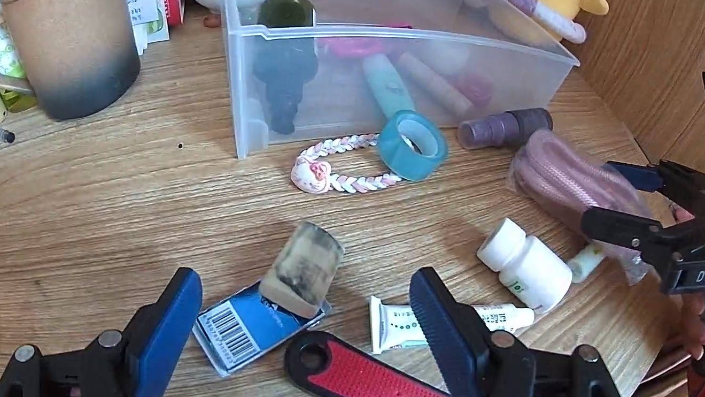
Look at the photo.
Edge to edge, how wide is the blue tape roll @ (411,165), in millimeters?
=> ~37 millimeters
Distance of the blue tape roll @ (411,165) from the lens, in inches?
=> ~7 inches
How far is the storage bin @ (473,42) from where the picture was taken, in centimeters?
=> ~15 centimeters
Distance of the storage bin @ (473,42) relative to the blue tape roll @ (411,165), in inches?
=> ~3 inches
